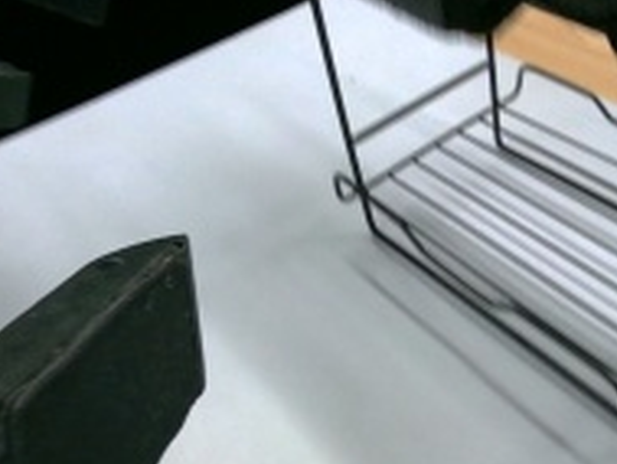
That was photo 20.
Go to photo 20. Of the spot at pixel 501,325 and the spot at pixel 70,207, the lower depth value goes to the spot at pixel 501,325.
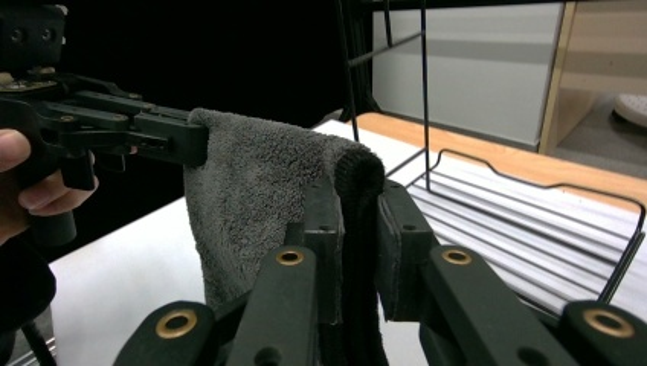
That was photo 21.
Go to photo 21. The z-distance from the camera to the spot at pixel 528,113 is 137.0 centimetres.
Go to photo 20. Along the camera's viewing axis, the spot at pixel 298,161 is 48.5 centimetres out.
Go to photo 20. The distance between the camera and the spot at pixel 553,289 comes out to 35.1 centimetres.
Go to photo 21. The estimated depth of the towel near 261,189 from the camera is 14.8 centimetres.
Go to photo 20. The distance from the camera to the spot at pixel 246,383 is 36.0 centimetres.
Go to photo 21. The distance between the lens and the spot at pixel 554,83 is 125.3 centimetres.
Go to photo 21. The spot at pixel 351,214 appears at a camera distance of 9.6 centimetres.
